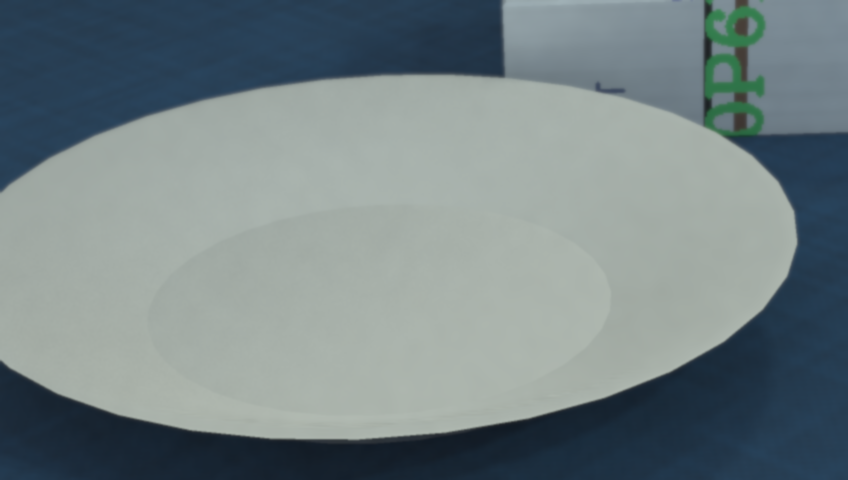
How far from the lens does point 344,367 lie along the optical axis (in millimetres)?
427

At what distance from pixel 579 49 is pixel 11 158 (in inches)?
5.31

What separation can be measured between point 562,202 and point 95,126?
0.428ft

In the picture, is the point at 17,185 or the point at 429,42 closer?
the point at 17,185

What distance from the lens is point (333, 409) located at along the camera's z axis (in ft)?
1.35

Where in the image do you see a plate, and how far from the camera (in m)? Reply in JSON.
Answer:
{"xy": [383, 257], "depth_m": 0.469}

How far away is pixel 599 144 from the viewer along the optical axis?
48.9 cm

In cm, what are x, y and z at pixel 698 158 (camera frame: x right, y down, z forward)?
(5.7, -1.7, 47.2)

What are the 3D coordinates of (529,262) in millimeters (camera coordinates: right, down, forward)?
(21, 5, 463)

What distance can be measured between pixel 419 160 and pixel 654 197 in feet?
0.19

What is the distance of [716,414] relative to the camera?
0.41 metres

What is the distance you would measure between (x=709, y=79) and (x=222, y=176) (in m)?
0.11

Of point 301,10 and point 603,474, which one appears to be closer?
point 603,474

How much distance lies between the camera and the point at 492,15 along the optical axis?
608mm

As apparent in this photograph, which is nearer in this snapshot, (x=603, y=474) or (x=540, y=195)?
(x=603, y=474)

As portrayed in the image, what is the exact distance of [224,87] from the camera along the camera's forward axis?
570mm

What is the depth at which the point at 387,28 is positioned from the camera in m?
0.60

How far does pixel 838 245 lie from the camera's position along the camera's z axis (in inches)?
18.61
